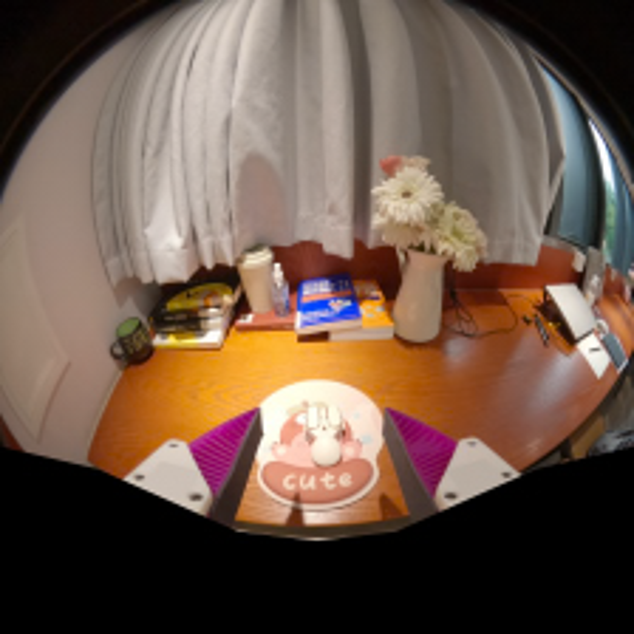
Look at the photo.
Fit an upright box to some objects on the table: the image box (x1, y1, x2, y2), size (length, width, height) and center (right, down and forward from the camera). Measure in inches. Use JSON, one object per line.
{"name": "pink cartoon placemat", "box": [255, 379, 385, 509], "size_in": [9.5, 8.1, 1.6], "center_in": [0.2, 7.3, 14.1]}

